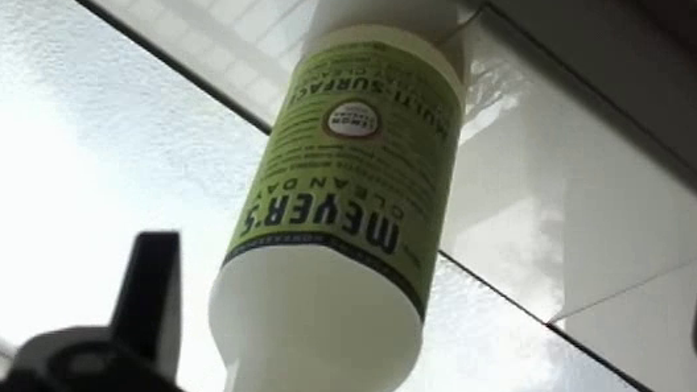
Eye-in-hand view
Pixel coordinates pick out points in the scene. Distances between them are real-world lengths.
Checking: how far is the spot at pixel <448, 313> from the spot at pixel <193, 184>?
14.1 cm

Checking: how far is the spot at pixel <70, 23> from the spot at pixel <75, 182>?
10.6 cm

Checking: how far is the spot at pixel <642, 308> from the spot at pixel <260, 112>?
19.4 cm

What depth does the camera see the spot at pixel <70, 23> at?
38.7 cm

